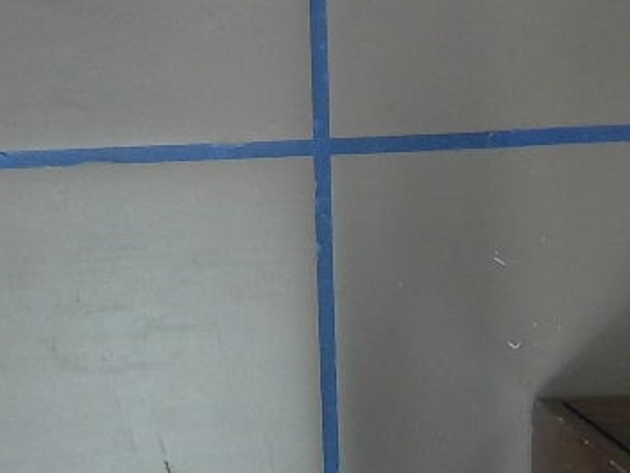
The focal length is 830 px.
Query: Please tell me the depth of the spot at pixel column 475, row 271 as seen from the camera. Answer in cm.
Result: approximately 50.0 cm
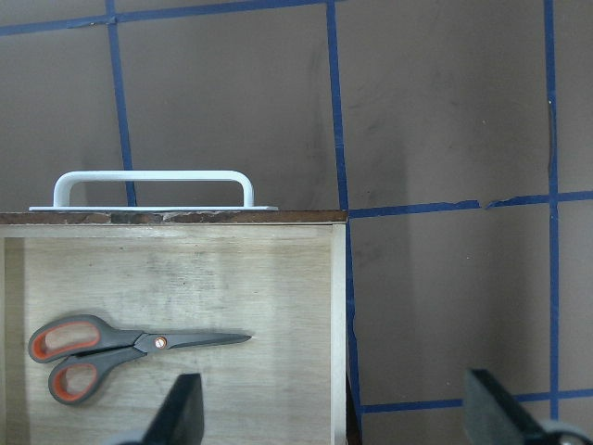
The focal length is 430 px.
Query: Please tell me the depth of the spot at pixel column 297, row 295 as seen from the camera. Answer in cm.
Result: approximately 38.9 cm
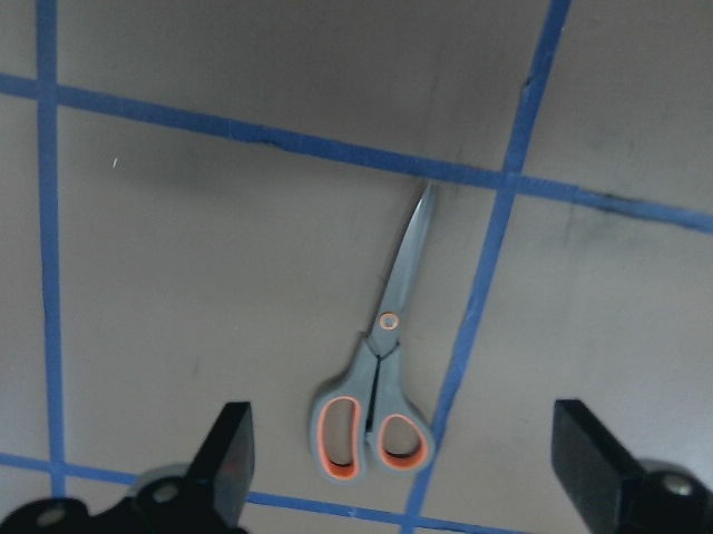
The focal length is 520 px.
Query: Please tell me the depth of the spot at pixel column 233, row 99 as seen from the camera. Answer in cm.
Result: approximately 25.6 cm
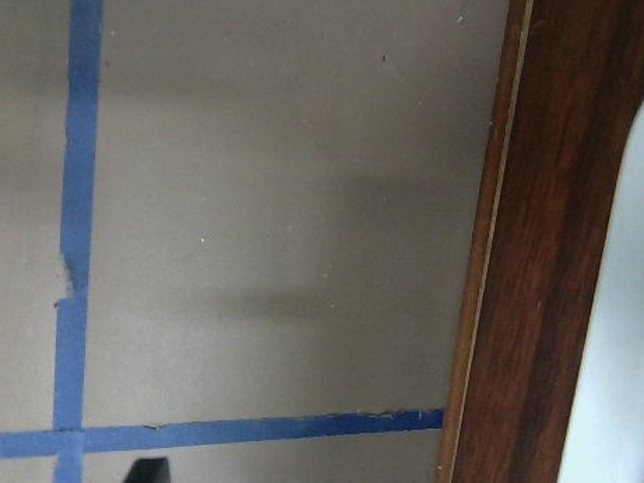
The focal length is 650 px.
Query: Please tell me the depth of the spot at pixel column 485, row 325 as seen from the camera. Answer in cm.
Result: approximately 26.9 cm
